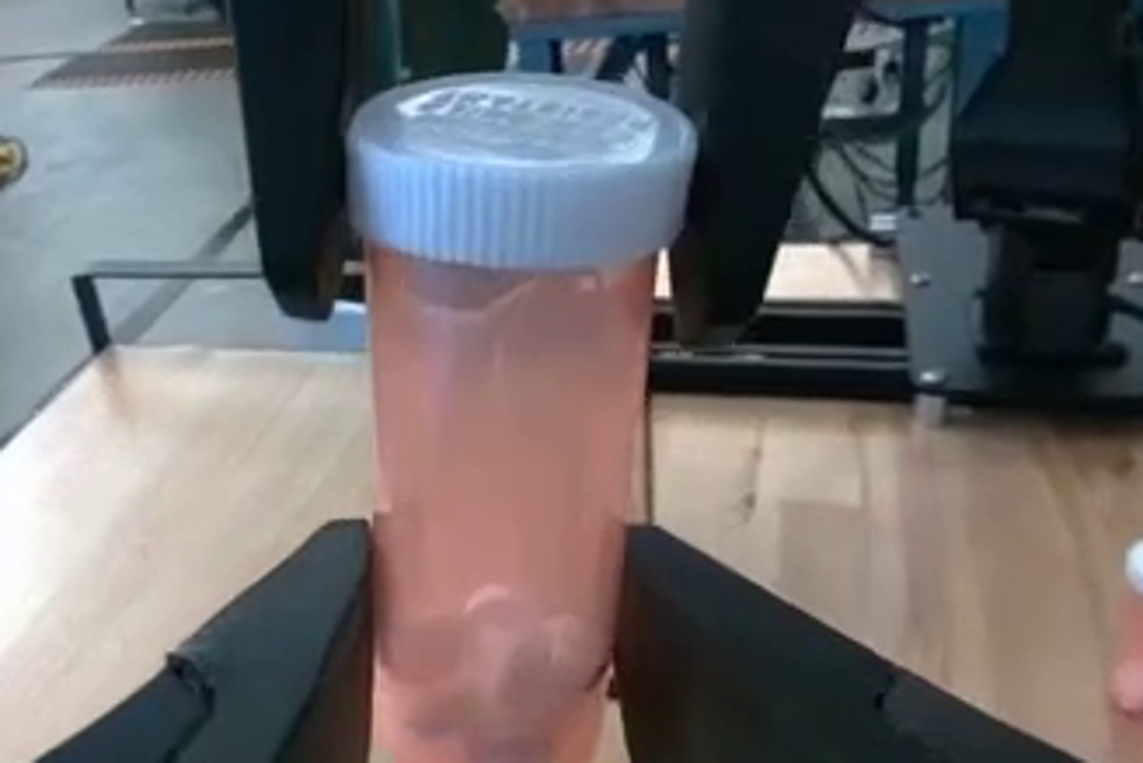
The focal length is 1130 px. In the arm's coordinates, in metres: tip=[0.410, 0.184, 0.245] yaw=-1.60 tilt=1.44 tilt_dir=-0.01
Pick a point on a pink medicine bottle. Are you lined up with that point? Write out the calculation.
Pink medicine bottle: at (503, 374)
Spot straight below the gripper: (512, 578)
Error right in the image ≈ 0.002 m
Error up in the image ≈ -0.011 m (as if seen from straight overhead; perspective puts the point's pixel above the landing spot)
Image right, in the arm's axes = (cos(yaw), sin(yaw)) = (cos(-1.60), sin(-1.60)) = (-0.029, -1.000)
Image up, in the arm's axes = (-sin(yaw), cos(yaw)) = (1.000, -0.029)
Move = error right · image right + error up · image up = 0.002 · (-0.029, -1.000) + (-0.011) · (1.000, -0.029) = (-0.011, -0.002) m
Target = tip + move = (0.410, 0.184) + (-0.011, -0.002) = (0.399, 0.182) m
Length of the move = √((-0.011)² + (-0.002)²) = 0.011 m
Lined up (within 0.02 m)? 0.011 < 0.02, so yes
